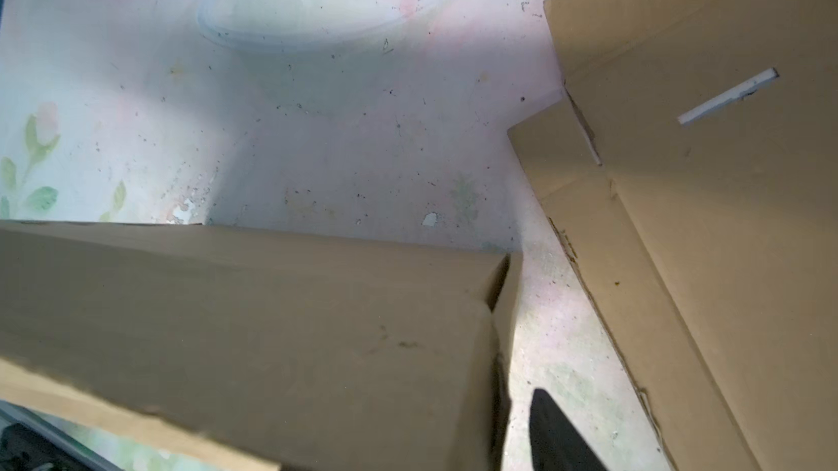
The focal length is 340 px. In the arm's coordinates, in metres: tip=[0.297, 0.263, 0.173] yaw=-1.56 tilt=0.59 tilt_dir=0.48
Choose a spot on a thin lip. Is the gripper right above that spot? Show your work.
Thin lip: pixel (229, 37)
Going straight down, the gripper lands at: (495, 299)
Error right in the picture ~ -0.241 m
Error up in the picture ~ 0.216 m
Picture right, in the arm's axes = (cos(yaw), sin(yaw)) = (cos(-1.56), sin(-1.56)) = (0.011, -1.000)
Picture up, in the arm's axes = (-sin(yaw), cos(yaw)) = (1.000, 0.011)
Move = error right * picture right + error up * picture up = -0.241 * (0.011, -1.000) + 0.216 * (1.000, 0.011) = (0.213, 0.243) m
New position = tip + move = (0.297, 0.263) + (0.213, 0.243) = (0.510, 0.506) m
Distance to move = sqrt(0.213**2 + 0.243**2) = 0.323 m
Lined up (within 0.02 m)? 0.323 >= 0.02, so no
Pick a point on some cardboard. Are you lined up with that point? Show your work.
Cardboard: pixel (742, 216)
Going straight down, the gripper lands at: (495, 299)
Error right in the picture ~ 0.150 m
Error up in the picture ~ 0.053 m
Picture right, in the arm's axes = (cos(yaw), sin(yaw)) = (cos(-1.56), sin(-1.56)) = (0.011, -1.000)
Picture up, in the arm's axes = (-sin(yaw), cos(yaw)) = (1.000, 0.011)
Move = error right * picture right + error up * picture up = 0.150 * (0.011, -1.000) + 0.053 * (1.000, 0.011) = (0.055, -0.149) m
New position = tip + move = (0.297, 0.263) + (0.055, -0.149) = (0.352, 0.114) m
Distance to move = sqrt(0.055**2 + (-0.149)**2) = 0.159 m
Lined up (within 0.02 m)? 0.159 >= 0.02, so no
